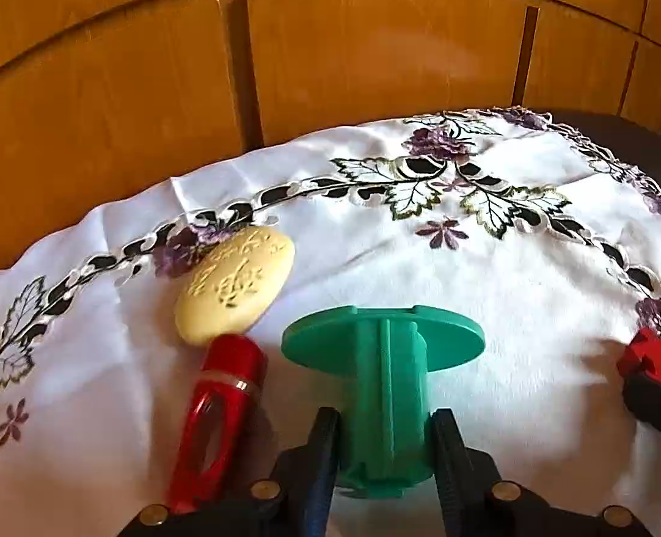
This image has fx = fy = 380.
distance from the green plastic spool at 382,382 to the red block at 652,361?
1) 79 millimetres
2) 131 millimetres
2

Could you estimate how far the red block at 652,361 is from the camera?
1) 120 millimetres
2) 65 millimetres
1

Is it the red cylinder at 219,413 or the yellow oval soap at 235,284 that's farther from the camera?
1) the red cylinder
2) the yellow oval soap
2

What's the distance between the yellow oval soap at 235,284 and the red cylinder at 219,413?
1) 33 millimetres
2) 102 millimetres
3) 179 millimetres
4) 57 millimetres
4

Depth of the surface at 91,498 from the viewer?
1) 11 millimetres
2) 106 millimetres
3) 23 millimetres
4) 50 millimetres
2

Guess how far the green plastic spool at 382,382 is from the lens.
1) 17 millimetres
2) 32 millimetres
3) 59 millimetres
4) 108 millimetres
4

